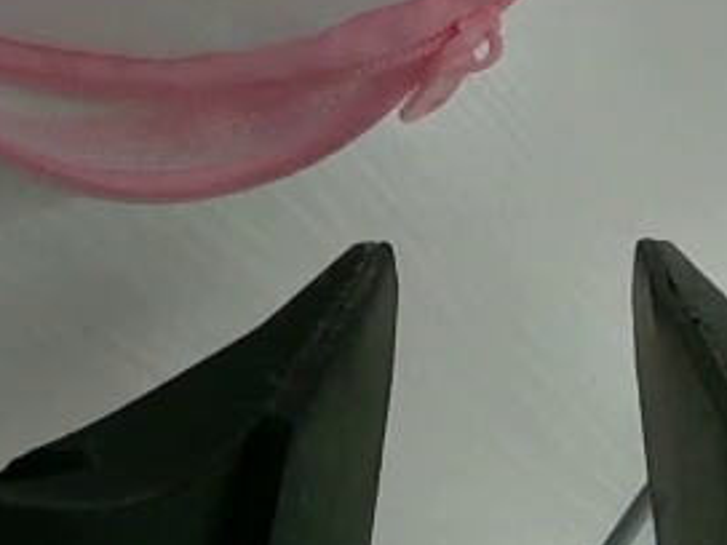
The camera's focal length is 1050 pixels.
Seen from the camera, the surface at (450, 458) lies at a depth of 24.2 cm.
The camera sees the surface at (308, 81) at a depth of 20.7 cm.
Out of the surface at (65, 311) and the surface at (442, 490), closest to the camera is the surface at (65, 311).
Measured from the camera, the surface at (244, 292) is 21.5 cm away.
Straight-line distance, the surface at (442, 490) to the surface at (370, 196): 7.0 cm.
